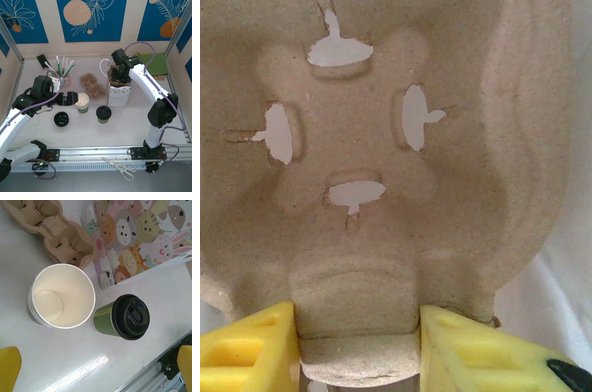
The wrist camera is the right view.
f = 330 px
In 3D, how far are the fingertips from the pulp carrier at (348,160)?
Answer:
5.3 cm.
